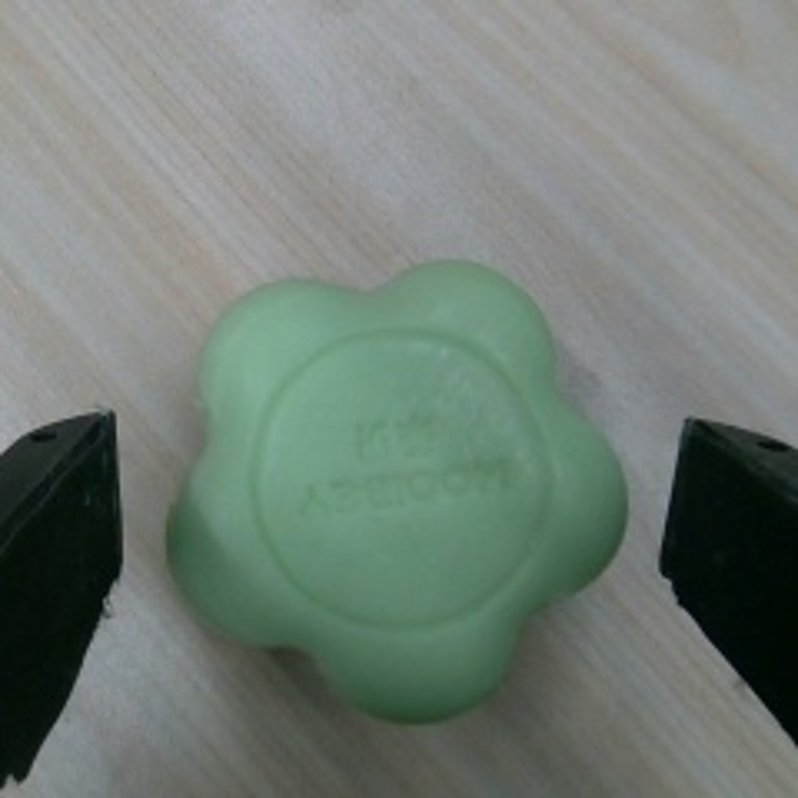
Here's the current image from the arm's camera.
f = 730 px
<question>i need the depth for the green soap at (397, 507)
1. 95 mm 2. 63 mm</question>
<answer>1.</answer>
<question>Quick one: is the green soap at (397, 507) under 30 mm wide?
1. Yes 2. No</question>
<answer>2.</answer>
